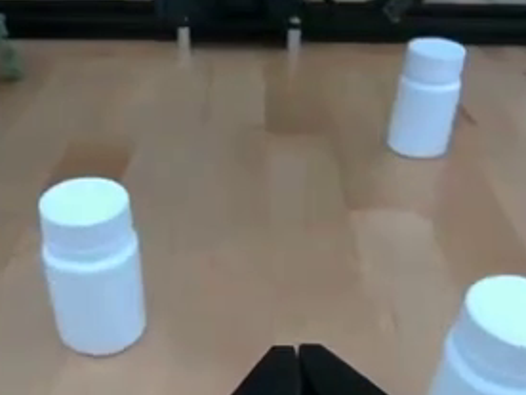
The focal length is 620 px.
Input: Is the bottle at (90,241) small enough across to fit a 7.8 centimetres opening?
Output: Yes.
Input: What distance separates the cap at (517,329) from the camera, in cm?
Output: ~18.3 centimetres.
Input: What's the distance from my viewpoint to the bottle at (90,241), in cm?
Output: ~23.6 centimetres.
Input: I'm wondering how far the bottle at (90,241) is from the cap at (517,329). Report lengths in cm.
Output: ~15.0 centimetres.
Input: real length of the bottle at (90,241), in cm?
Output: ~7.7 centimetres.
